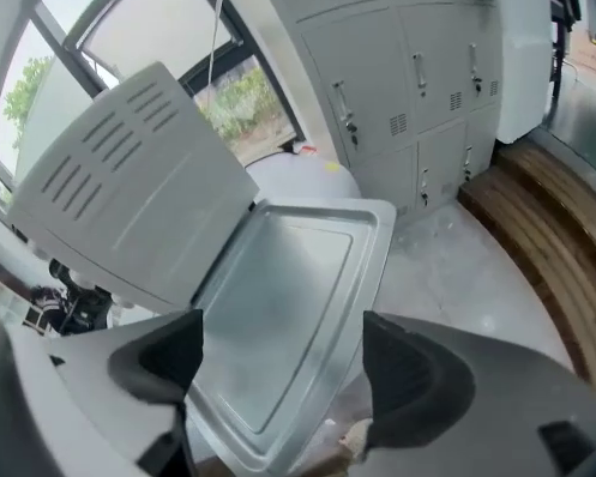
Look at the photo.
[request] Work out how far the surface at <134, 210> is from the camera's viewpoint. A rough figure will do.
[reply] Looks like 16 cm.
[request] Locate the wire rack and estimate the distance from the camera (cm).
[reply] No wire rack in view, so I can't say.
